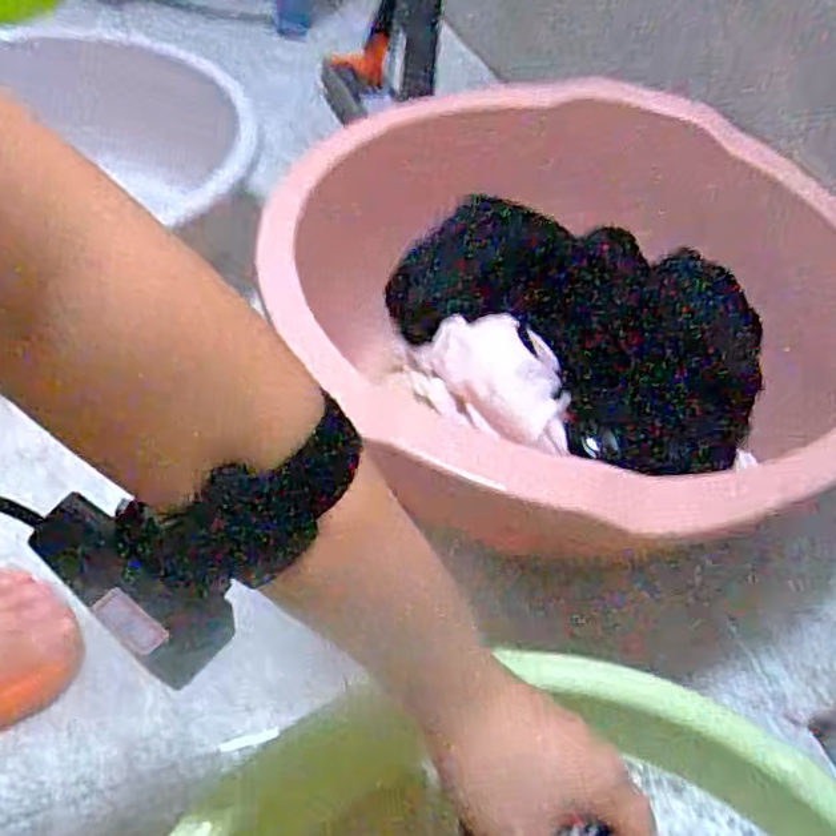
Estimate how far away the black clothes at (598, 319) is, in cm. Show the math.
Endpoints: (386, 290), (762, 385)
Actual size ≈ 32.6 cm
Size in pixels = √((762 - 386)² + (385 - 290)²) = 388 px
Focal length ≈ 810 px
Distance = focal length × actual size / size in pixels = 810 × 32.6 / 388 = 68.1 cm
